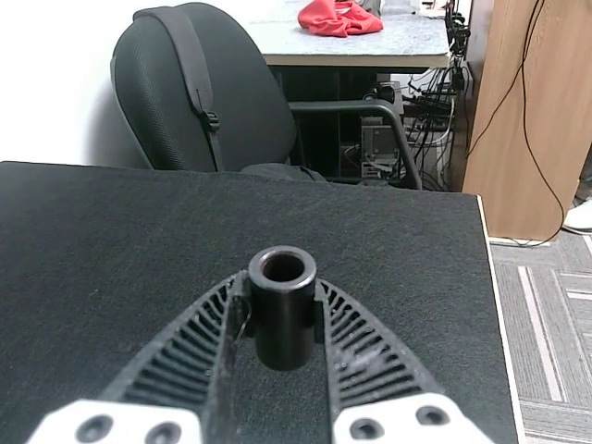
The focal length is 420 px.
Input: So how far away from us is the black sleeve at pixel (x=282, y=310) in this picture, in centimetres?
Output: 11.9
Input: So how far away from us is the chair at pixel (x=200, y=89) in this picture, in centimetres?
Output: 77.2
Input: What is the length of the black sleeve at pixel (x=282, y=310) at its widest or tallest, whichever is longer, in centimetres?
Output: 4.0
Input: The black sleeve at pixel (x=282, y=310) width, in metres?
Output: 0.018
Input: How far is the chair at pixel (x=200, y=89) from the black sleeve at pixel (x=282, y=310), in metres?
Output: 0.721
